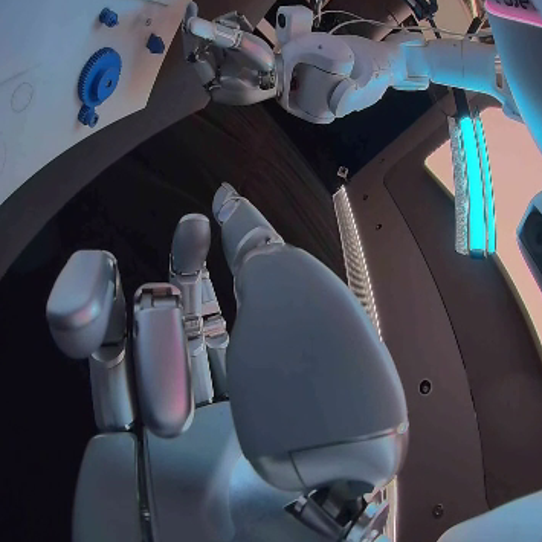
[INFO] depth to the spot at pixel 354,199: 2.56m
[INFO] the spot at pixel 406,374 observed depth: 1.23m
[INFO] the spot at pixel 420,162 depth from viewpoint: 1.89m
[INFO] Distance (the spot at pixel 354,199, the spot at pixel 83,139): 2.80m
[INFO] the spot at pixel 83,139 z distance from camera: 0.20m
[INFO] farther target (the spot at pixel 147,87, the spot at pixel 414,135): the spot at pixel 414,135
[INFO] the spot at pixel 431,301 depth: 1.31m
